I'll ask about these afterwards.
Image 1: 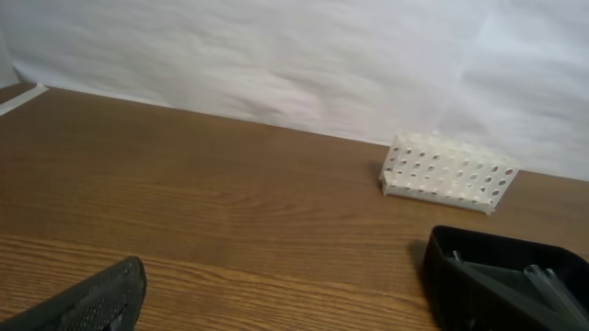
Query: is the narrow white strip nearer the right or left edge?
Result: left
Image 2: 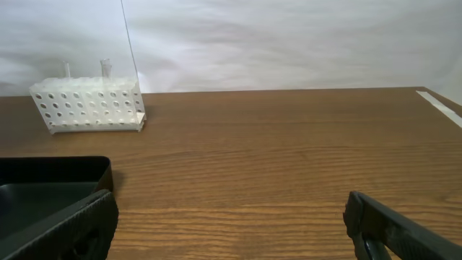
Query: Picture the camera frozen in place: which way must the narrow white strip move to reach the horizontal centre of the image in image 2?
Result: left
